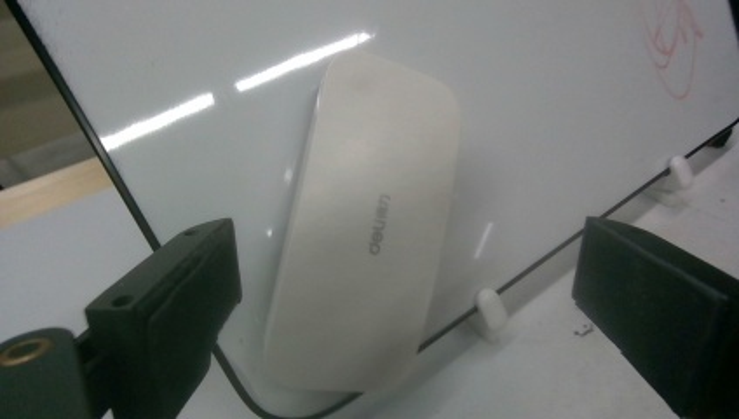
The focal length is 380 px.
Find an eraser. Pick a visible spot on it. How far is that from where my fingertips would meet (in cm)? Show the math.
Where the fingertips would meet: at (401, 234), depth: about 11.4 cm
Eraser: at (366, 229), depth: about 14.1 cm
Forward = object depth - fingertip depth = 14.1 - 11.4 = 2.7 cm
Right of the fingertips: about -1.1 cm
Down from the fingertips: about 0.0 cm
Distance = sqrt(forward^2 + right^2 + down^2) = sqrt(2.7^2 + (-1.1)^2 + 0.0^2) = 2.9 cm
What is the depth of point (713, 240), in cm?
24.0
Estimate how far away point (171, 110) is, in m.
0.140
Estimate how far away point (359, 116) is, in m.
0.143
